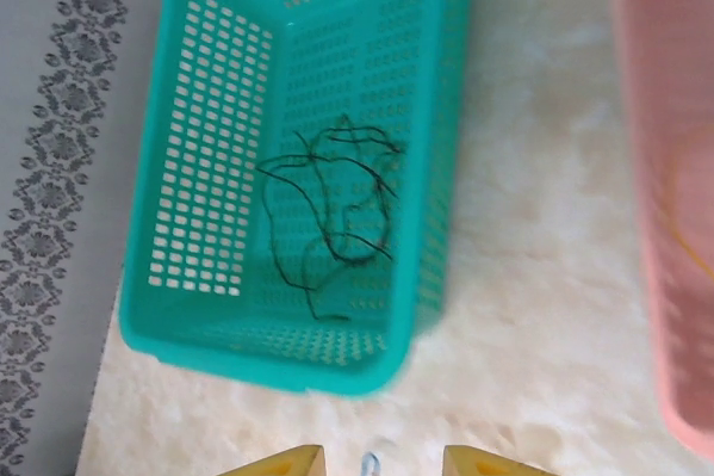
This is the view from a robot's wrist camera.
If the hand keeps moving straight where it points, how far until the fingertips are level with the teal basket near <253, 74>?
Roughly 16 inches ahead of the tips.
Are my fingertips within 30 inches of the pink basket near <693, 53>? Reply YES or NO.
YES
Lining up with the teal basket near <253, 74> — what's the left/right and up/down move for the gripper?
5 inches to the left and 3 inches up to line up with the teal basket near <253, 74>.
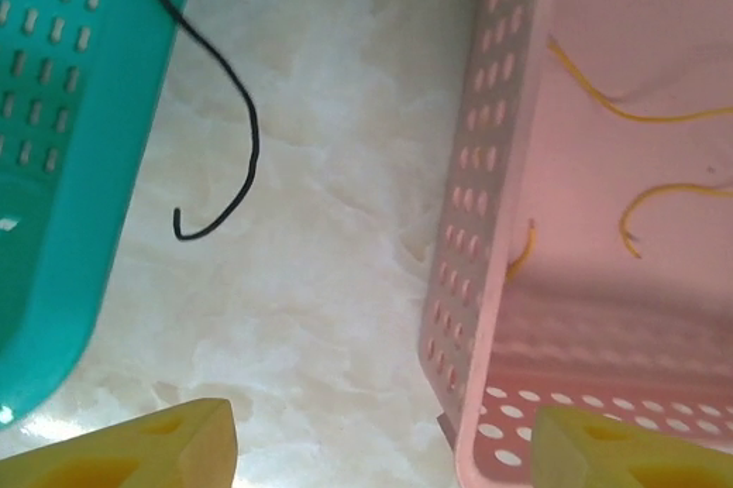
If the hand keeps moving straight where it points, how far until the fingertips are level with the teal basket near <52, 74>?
Roughly 5 inches ahead of the tips.
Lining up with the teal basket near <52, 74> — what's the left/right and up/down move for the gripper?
5 inches to the left and 1 inch up to line up with the teal basket near <52, 74>.
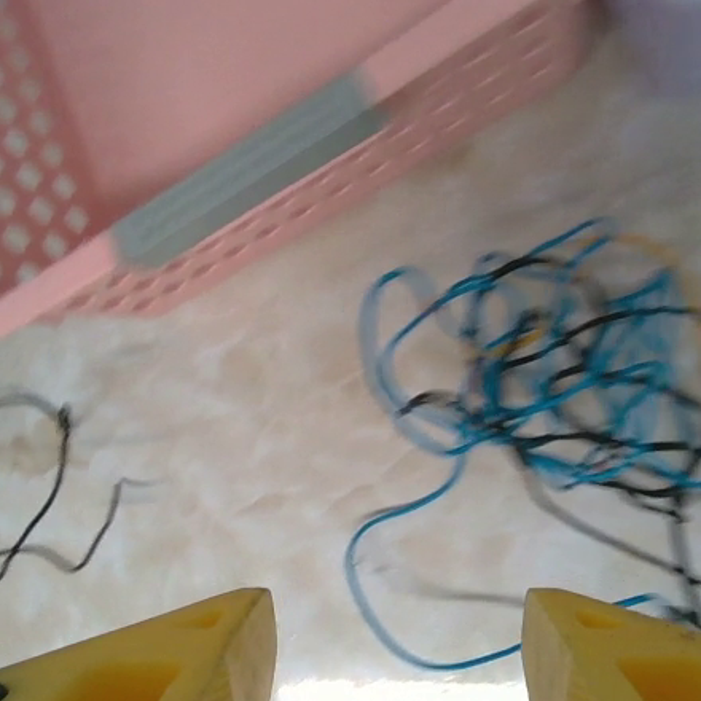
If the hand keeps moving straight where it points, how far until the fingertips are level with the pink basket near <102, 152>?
Roughly 8 inches ahead of the tips.
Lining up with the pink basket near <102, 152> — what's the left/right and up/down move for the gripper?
5 inches to the left and 2 inches up to line up with the pink basket near <102, 152>.
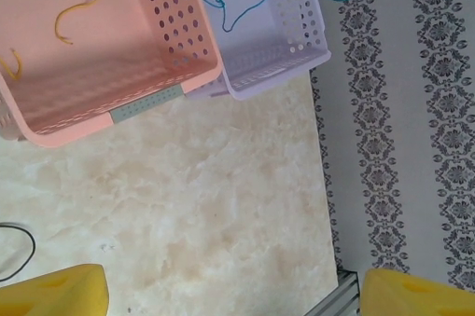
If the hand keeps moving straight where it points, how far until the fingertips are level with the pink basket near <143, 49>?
Roughly 14 inches ahead of the tips.
